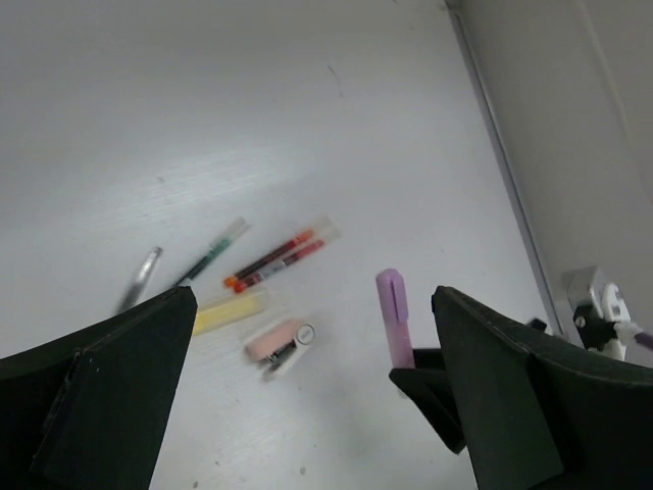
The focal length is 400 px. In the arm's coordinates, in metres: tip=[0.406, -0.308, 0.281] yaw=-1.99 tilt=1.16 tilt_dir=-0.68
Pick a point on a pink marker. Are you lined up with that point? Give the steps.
Pink marker: at (393, 316)
Where the gripper would land if it went straight down: (183, 317)
Gap right in the image ≈ 0.150 m
Gap up in the image ≈ -0.002 m
Image right, in the arm's axes = (cos(yaw), sin(yaw)) = (cos(-1.99), sin(-1.99)) = (-0.407, -0.913)
Image up, in the arm's axes = (-sin(yaw), cos(yaw)) = (0.913, -0.407)
Move = gap right × image right + gap up × image up = 0.150 × (-0.407, -0.913) + (-0.002) × (0.913, -0.407) = (-0.063, -0.136) m
Goal = tip + move = (0.406, -0.308) + (-0.063, -0.136) = (0.343, -0.444) m
Distance to move = √((-0.063)² + (-0.136)²) = 0.150 m
Lined up (within 0.02 m)? 0.150 ≥ 0.02, so no
